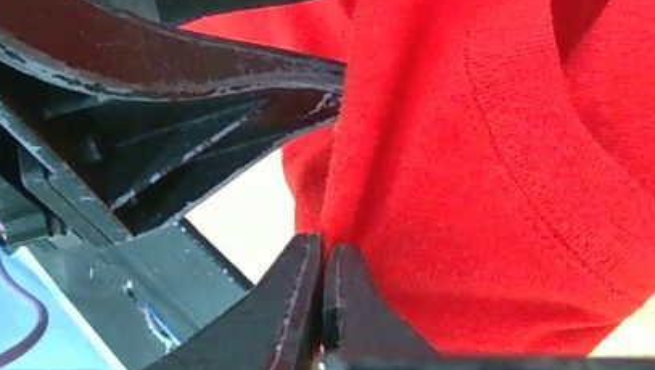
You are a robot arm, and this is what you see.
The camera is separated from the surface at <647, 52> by 0.151 m.
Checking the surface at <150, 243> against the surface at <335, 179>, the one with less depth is the surface at <335, 179>.
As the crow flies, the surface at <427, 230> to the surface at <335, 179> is 0.023 m.
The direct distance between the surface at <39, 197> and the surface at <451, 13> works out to 0.102 m.
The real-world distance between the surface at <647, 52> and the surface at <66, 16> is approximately 0.121 m.
